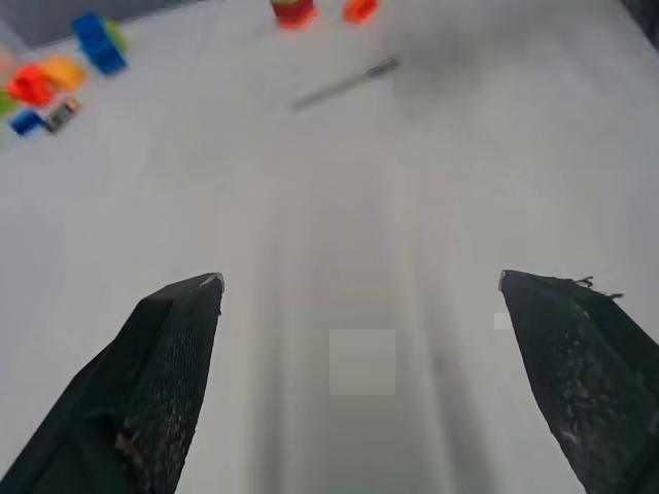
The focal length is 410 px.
measured depth of the spot at pixel [489, 44]:
34.0cm.
closer to viewer the spot at pixel [34, 102] vs the spot at pixel [608, 325]:
The spot at pixel [608, 325].
farther from viewpoint the spot at pixel [84, 120] vs the spot at pixel [151, 372]:
The spot at pixel [84, 120].
sensor-to-spot at pixel [630, 396] distance:
6.0cm.
sensor-to-spot at pixel [277, 204] distance:
29.5cm.
distance from the spot at pixel [34, 102] to the spot at pixel [608, 325]:
66.7cm.
straight-line distance the spot at pixel [489, 44] to the spot at pixel [277, 204]:
22.9cm.
